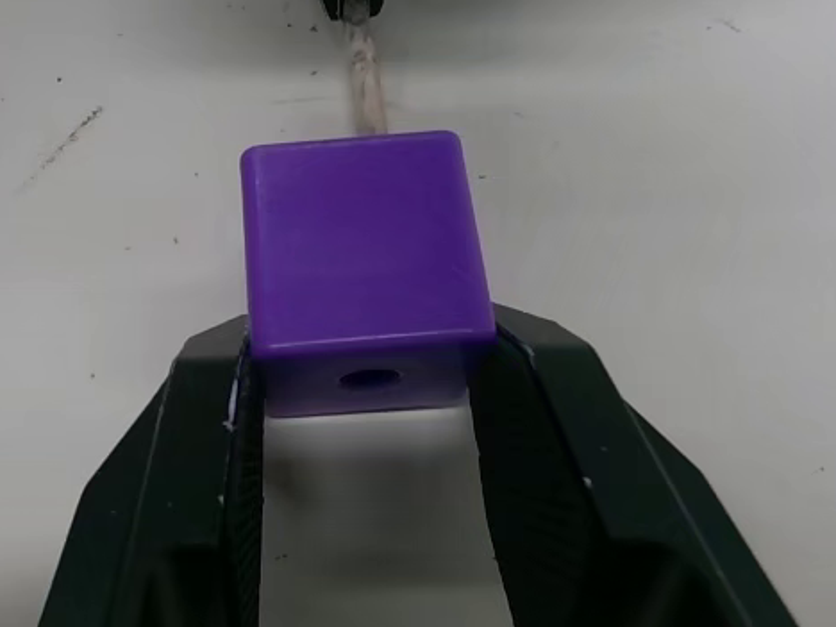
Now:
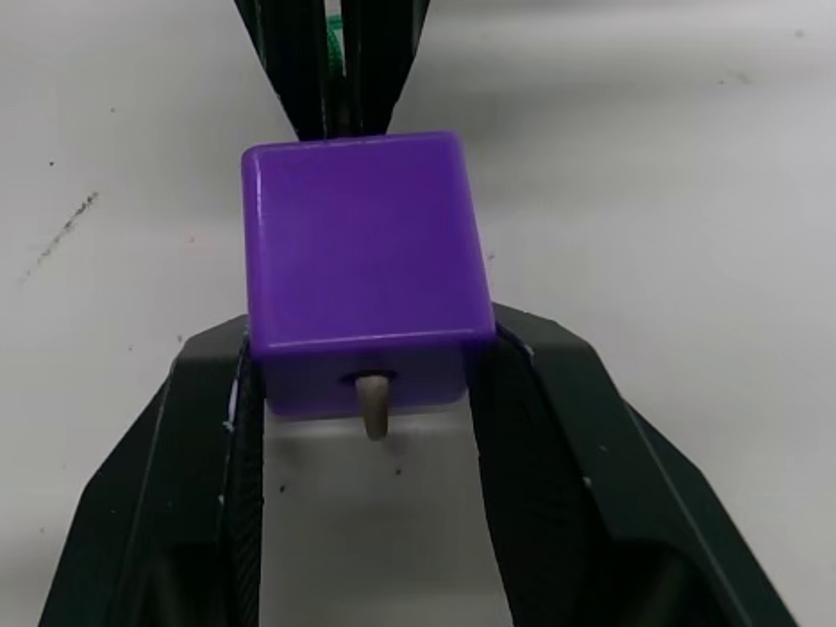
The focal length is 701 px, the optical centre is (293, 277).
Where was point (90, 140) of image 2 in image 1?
[96, 60]
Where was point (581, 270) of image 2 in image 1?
[569, 195]
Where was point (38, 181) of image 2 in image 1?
[43, 95]
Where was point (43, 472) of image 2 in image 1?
[34, 360]
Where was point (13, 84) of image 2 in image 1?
[24, 8]
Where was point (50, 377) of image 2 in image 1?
[46, 273]
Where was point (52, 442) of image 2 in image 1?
[45, 332]
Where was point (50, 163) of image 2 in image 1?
[56, 79]
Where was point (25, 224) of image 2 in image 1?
[29, 133]
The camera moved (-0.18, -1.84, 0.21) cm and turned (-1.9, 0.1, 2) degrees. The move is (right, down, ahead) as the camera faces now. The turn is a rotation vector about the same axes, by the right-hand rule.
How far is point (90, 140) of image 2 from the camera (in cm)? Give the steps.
Same point in image 1: (96, 60)
Lens distortion: small
With the camera's turn undone = (96, 60) rotated by (1.9, -0.1, -2) degrees = (85, 41)
Disparity in y = 41 − 140 = -99 px
Pixels from centre = 41 − 277 = -236 px
Depth = (focal length × move down − pixels from centre × move ahead) / disparity = (701 × (-1.84) − (-236) × 0.21) / (-99) = (-1289.84 − (-49.56)) / (-99) = -1240.28 / (-99) = 12.5 cm
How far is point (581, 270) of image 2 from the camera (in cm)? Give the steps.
Same point in image 1: (569, 195)
Lens distortion: small
With the camera's turn undone = (569, 195) rotated by (1.9, -0.1, -2) degrees = (565, 162)
Disparity in y = 162 − 270 = -108 px
Pixels from centre = 162 − 277 = -115 px
Depth = (focal length × move down − pixels from centre × move ahead) / disparity = (701 × (-1.84) − (-115) × 0.21) / (-108) = (-1289.84 − (-24.15)) / (-108) = -1265.69 / (-108) = 11.7 cm
